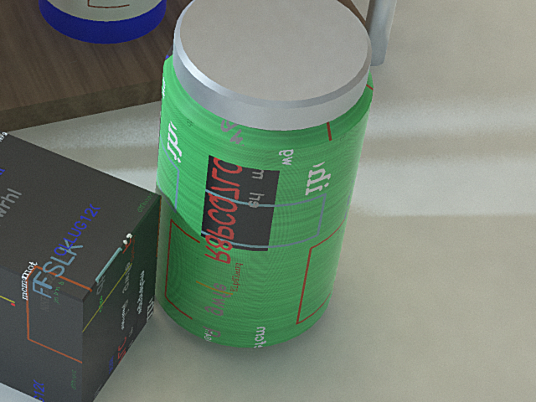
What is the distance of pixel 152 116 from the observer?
729 mm

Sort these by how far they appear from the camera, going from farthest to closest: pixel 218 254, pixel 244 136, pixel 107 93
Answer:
pixel 107 93 → pixel 218 254 → pixel 244 136

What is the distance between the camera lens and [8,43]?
2.407 ft

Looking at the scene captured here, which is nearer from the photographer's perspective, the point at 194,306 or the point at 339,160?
the point at 339,160

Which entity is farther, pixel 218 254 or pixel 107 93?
pixel 107 93

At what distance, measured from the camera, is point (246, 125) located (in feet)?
1.761

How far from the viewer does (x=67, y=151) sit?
2.315ft

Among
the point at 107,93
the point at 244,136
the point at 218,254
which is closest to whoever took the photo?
the point at 244,136

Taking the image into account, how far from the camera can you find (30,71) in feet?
2.364

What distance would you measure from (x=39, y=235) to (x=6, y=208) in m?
0.020

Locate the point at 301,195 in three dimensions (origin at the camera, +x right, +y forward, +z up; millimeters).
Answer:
(13, 562, 2)

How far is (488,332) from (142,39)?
23.6 centimetres

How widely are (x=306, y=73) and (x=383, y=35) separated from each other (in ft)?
0.740

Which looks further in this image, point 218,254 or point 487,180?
point 487,180

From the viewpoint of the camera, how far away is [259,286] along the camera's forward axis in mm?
596

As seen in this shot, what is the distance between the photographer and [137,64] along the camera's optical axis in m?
0.732

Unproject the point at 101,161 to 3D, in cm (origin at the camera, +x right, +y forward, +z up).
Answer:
(-8.1, 70.3, 1.9)

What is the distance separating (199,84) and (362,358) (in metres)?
0.164

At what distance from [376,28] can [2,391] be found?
11.11 inches

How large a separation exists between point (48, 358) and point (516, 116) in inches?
11.85

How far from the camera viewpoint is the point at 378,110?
749 millimetres

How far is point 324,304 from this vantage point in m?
0.637

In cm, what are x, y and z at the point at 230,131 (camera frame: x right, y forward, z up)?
(-1.4, 54.0, 2.6)
